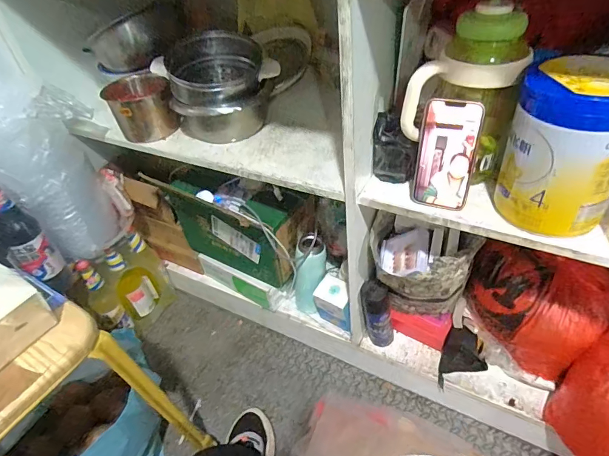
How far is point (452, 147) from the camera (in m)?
0.54
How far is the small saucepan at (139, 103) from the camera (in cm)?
83.2
